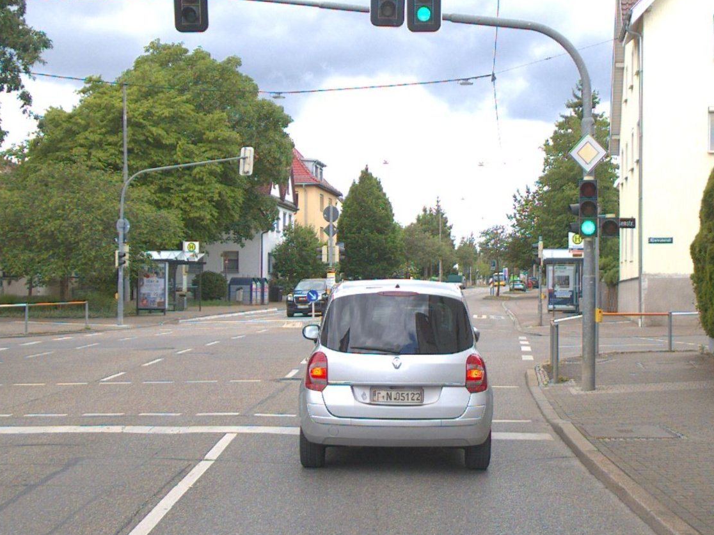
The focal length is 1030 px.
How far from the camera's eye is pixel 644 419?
1140cm

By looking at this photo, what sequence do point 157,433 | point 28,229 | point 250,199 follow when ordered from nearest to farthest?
point 157,433 → point 28,229 → point 250,199

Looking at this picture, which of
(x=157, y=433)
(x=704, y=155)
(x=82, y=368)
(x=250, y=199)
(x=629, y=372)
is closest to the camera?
(x=157, y=433)

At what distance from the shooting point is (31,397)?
48.8 ft

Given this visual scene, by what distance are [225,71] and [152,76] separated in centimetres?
493

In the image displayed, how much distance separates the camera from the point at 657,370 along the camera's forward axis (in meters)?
17.2

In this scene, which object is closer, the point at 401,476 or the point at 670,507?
the point at 670,507

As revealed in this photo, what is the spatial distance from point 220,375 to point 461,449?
10.1 m

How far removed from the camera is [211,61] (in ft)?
213

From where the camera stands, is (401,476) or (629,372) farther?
(629,372)

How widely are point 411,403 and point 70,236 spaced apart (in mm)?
36189

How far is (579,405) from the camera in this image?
13257mm

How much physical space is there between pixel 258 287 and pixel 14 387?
158 feet

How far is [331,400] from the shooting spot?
8.17 metres

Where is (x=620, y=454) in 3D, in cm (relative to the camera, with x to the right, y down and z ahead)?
(230, 156, 890)

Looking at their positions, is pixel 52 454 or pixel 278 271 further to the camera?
pixel 278 271

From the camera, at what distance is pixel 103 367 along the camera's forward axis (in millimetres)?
20247

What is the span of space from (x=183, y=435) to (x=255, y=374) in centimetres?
715

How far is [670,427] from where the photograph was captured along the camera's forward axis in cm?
1076

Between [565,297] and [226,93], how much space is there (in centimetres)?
2513

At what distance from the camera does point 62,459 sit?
29.9 feet

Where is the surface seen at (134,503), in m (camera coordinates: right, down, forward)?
(-1.55, 1.58, 7.27)

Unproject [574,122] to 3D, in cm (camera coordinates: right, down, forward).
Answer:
(1670, -1063, 7895)
